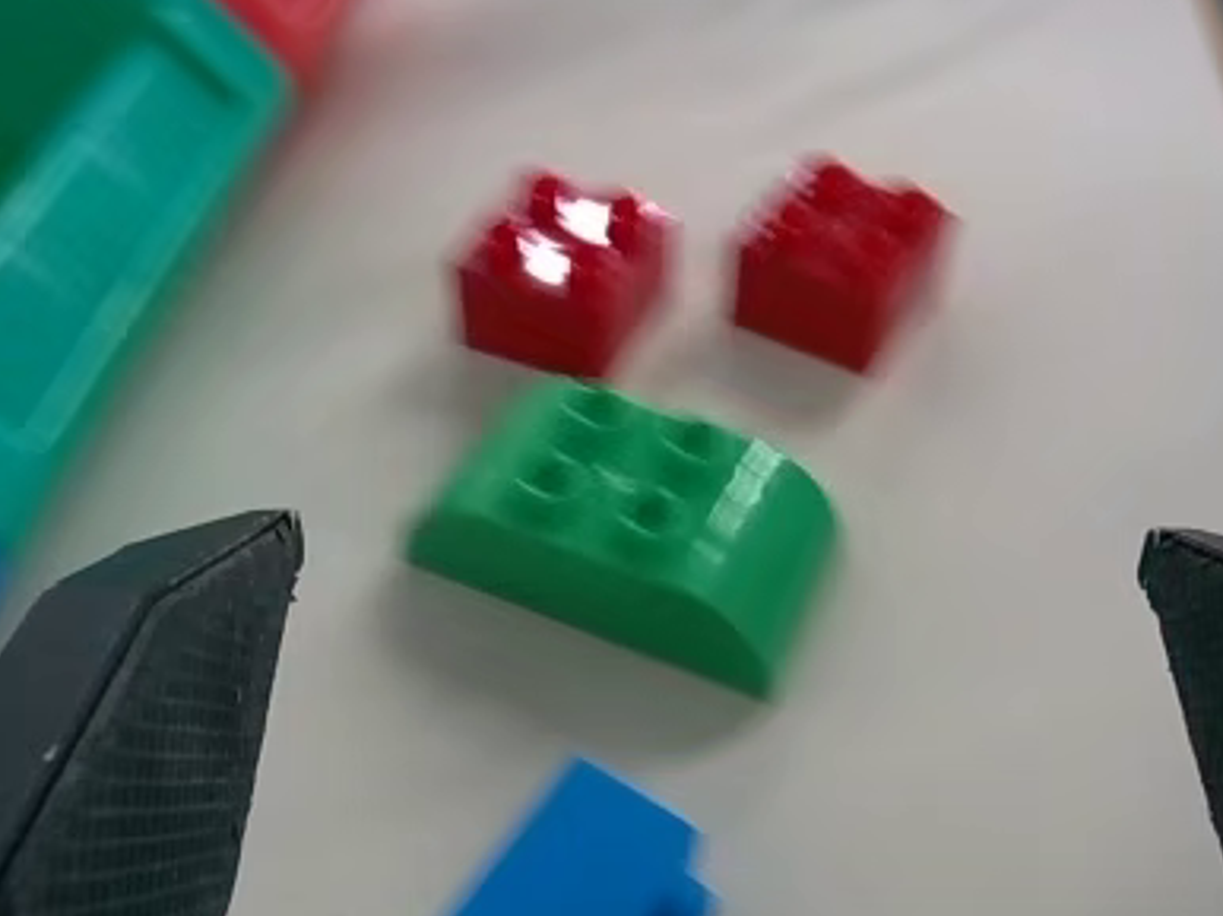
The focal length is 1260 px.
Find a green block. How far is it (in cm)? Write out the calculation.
Position in the image: (651, 527)
Opposite edges: (467, 456), (816, 591)
Apparent size = sqrt((816 - 467)^2 + (591 - 456)^2) = 374 px
Physical size: about 5.7 cm
Depth = focal length * physical size / apparent size = 1260 * 5.7 / 374 = 19.2 cm
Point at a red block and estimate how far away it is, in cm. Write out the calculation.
Position in the image: (841, 248)
Opposite edges: (748, 228), (920, 293)
Apparent size = sqrt((920 - 748)^2 + (293 - 228)^2) = 184 px
Physical size: about 3.3 cm
Depth = focal length * physical size / apparent size = 1260 * 3.3 / 184 = 22.6 cm
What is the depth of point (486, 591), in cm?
19.5
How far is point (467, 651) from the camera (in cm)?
18.7
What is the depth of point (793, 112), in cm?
28.4
